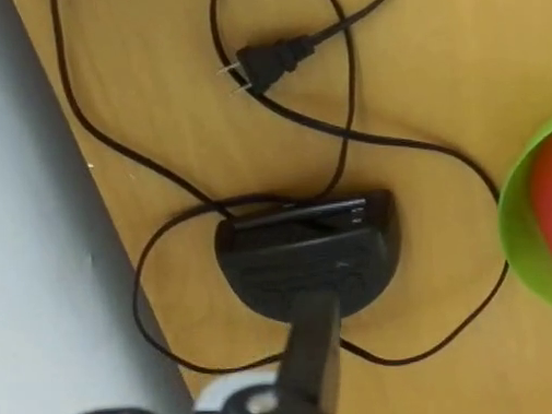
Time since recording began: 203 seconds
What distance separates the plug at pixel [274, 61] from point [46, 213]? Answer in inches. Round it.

Just about 7 inches.

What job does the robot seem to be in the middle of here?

Possibly handling a corded black device

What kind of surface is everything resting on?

Things are resting on a light brown, wood-like surface.

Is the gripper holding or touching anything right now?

It seems to be at or over a dark, rounded object, but it isn't clear whether it is gripping it.

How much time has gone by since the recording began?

203 seconds

